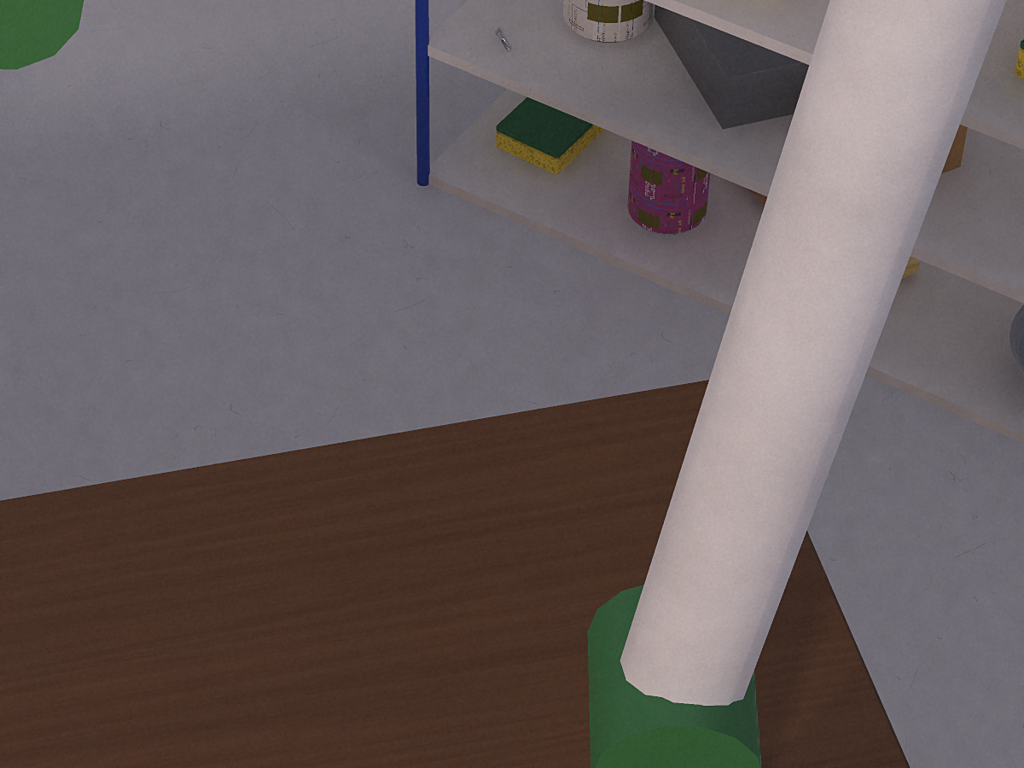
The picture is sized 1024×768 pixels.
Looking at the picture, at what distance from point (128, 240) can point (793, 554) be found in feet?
5.533

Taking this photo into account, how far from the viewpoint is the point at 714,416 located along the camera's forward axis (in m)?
0.831

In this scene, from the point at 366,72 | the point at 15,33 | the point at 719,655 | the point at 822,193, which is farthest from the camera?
the point at 366,72

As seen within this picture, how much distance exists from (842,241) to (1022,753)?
140.4cm

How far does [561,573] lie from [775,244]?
1.462ft

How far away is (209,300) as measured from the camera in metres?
2.431

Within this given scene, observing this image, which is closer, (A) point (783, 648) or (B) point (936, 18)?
(B) point (936, 18)

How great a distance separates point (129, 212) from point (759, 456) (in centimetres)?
175.2

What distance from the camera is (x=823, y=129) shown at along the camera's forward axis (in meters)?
0.742

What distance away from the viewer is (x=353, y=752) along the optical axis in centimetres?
113.0

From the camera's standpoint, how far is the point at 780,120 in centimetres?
236.2

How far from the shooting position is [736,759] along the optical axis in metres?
0.919

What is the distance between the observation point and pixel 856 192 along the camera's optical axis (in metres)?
0.748

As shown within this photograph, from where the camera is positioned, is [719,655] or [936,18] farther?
[719,655]

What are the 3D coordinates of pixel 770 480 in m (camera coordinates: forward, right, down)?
(0.832, 0.080, 0.030)

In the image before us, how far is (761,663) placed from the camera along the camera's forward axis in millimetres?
1167

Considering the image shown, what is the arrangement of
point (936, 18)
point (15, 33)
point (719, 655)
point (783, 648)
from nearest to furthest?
1. point (936, 18)
2. point (15, 33)
3. point (719, 655)
4. point (783, 648)

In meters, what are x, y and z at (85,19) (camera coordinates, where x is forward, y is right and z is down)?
(2.714, -0.431, -0.369)

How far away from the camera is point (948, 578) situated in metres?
2.216

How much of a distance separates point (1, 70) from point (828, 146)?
2.017 metres

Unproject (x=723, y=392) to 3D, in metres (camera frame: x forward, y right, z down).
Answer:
(0.823, 0.065, 0.002)

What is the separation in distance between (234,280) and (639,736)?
1.583 meters

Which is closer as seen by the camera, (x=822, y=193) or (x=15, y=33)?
(x=822, y=193)
